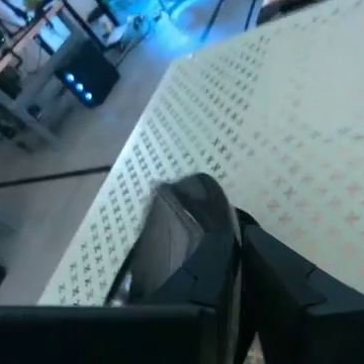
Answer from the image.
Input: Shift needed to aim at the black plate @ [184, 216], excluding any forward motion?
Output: 1.9 cm left and 0.2 cm up.
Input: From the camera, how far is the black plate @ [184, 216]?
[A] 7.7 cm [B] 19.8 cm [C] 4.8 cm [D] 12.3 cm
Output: [D]
